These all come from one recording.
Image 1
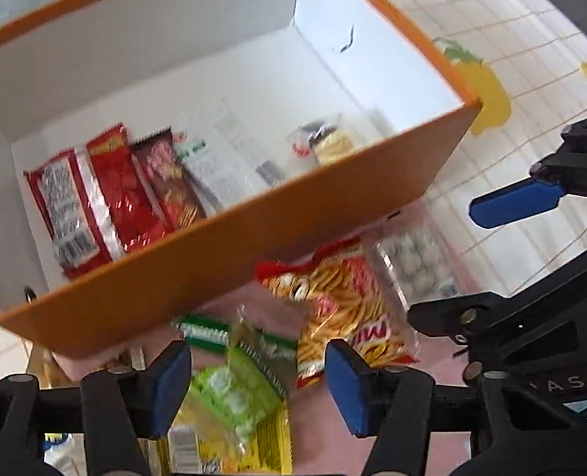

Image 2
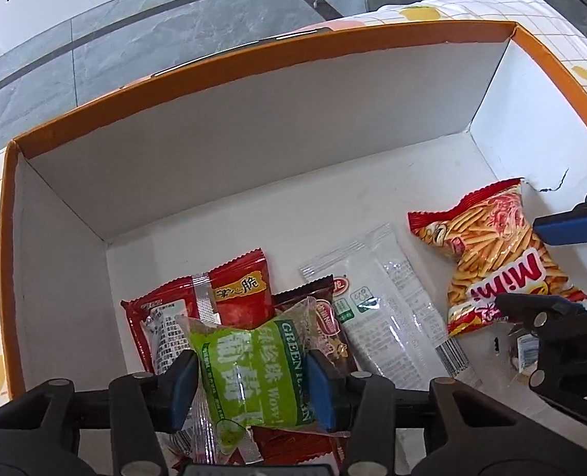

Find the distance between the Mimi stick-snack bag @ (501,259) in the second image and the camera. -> 7 in.
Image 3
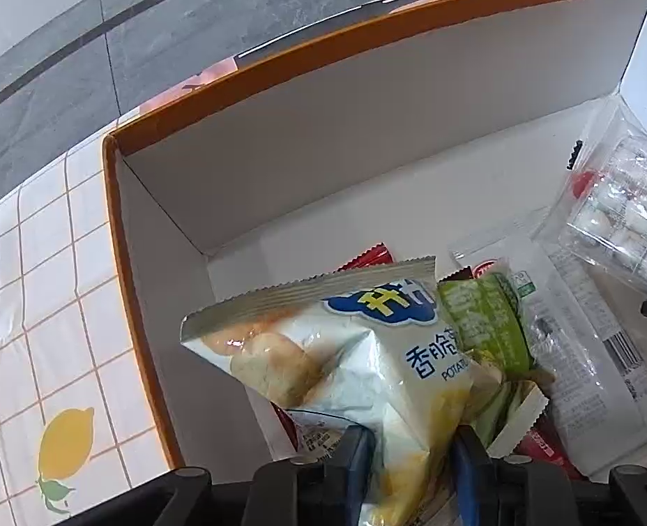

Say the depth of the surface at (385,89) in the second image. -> 8 in.
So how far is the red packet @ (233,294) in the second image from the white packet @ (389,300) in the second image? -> 3 in.
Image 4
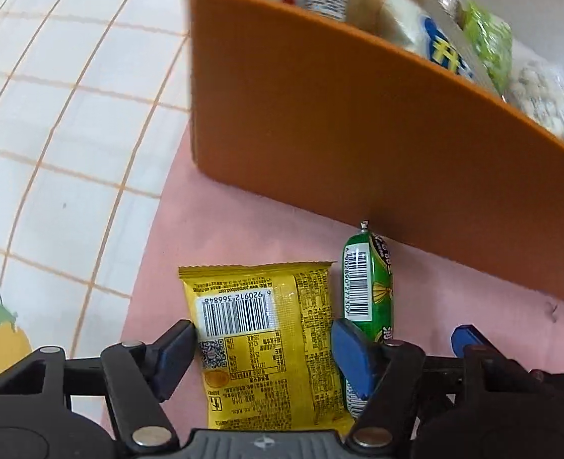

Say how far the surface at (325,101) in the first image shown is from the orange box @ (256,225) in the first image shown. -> 7 in.
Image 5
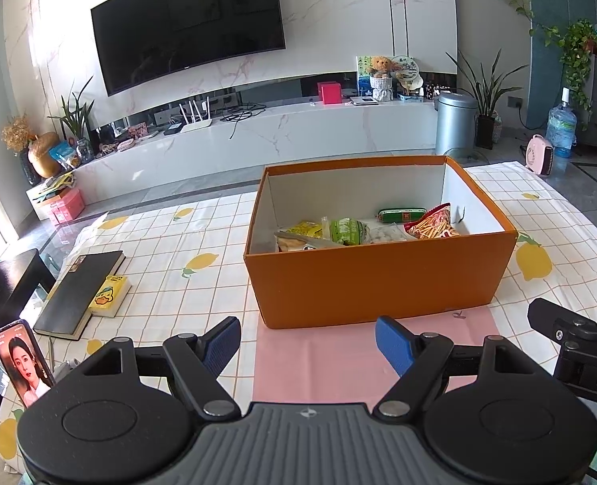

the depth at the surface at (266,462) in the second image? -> 7 in.
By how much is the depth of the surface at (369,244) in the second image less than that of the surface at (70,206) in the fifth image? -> 53 in.
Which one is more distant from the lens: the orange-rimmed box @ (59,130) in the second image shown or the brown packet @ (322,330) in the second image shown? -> The brown packet.
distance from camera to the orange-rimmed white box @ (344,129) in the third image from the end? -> 10 in.
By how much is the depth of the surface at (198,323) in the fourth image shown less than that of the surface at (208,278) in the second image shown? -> 3 in.
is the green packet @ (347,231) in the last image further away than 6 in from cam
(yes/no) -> Yes.
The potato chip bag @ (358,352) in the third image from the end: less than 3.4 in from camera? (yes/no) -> No.
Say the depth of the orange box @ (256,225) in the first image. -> 9 in.
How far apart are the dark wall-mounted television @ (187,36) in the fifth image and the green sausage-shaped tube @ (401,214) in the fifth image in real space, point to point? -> 66 in.
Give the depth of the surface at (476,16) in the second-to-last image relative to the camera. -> 6 in.
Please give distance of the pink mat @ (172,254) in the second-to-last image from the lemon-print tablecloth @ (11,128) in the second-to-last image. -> 5 in.
